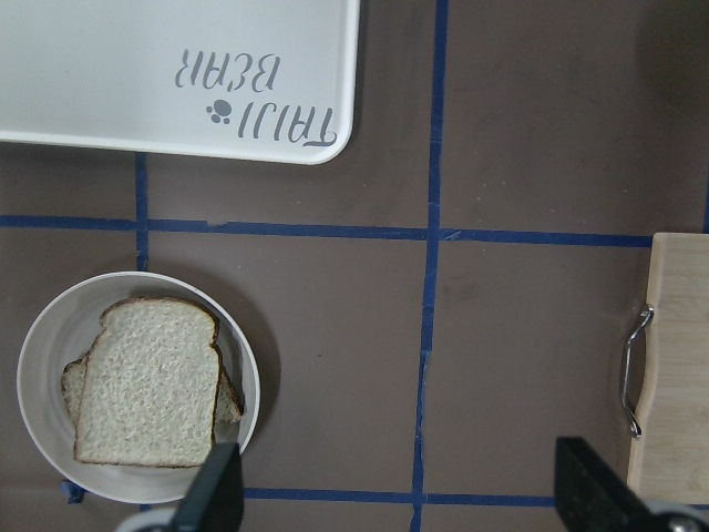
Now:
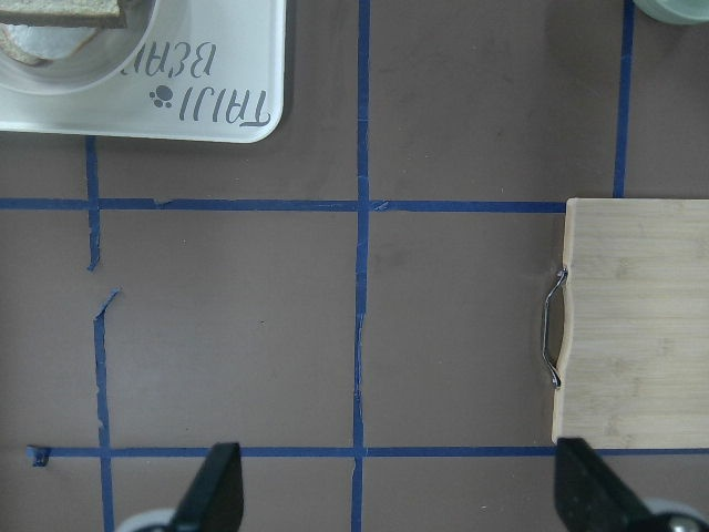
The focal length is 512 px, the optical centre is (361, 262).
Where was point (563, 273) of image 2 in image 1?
[648, 313]
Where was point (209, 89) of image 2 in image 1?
[271, 105]
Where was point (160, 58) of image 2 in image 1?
[218, 70]
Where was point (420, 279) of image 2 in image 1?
[491, 315]
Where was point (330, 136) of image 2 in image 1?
[400, 159]
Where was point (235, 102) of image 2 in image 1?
[299, 120]
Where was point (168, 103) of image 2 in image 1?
[227, 119]
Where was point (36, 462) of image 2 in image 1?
[71, 499]
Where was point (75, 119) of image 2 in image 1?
[126, 133]
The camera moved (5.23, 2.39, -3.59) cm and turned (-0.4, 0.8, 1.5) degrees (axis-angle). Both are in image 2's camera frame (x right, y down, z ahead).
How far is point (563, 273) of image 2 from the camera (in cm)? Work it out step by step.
Same point in image 1: (648, 313)
Lens distortion: small
With the camera's turn undone = (648, 313) rotated by (0.4, -0.8, -1.5) degrees = (640, 302)
Parallax in x = 640 - 563 = 77 px
Pixels from centre = 640 - 361 = 279 px
Depth = (focal length * move right - pixels from centre * move ahead) / parallax = (512 * 5.23 - 279 * (-3.59)) / 77 = (2677.76 - (-1001.61)) / 77 = 3679.37 / 77 = 47.8 cm
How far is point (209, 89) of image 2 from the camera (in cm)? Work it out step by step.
Same point in image 1: (271, 105)
Lens distortion: small
With the camera's turn undone = (271, 105) rotated by (0.4, -0.8, -1.5) degrees = (259, 103)
Parallax in x = 259 - 209 = 50 px
Pixels from centre = 259 - 361 = -102 px
Depth = (focal length * move right - pixels from centre * move ahead) / parallax = (512 * 5.23 - (-102) * (-3.59)) / 50 = (2677.76 - 366.18) / 50 = 2311.58 / 50 = 46.2 cm
